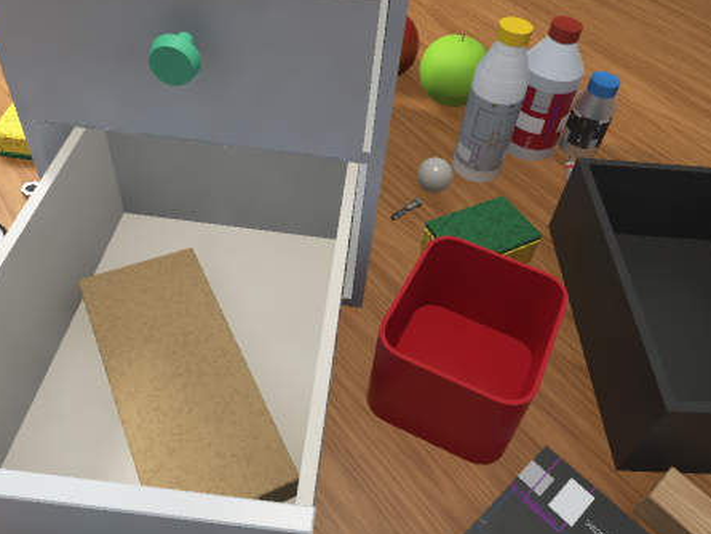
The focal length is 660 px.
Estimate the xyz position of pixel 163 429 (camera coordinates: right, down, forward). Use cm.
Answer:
(-12.2, 10.4, 42.5)

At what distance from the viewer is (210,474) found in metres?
0.408

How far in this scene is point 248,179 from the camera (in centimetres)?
54.4

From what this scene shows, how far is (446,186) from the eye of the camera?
0.643 metres

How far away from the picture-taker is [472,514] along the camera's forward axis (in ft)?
1.463

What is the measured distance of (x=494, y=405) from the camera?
16.23 inches

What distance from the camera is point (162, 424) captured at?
16.81 inches

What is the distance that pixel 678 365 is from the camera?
54.0 cm

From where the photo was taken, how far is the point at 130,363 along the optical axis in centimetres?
45.5

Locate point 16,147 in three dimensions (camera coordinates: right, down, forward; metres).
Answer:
(-0.322, -0.114, 0.629)

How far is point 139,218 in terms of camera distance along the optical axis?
1.914 feet

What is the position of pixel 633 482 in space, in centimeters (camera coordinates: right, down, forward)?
(19.9, 15.3, 47.1)

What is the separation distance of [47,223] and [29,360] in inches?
3.66
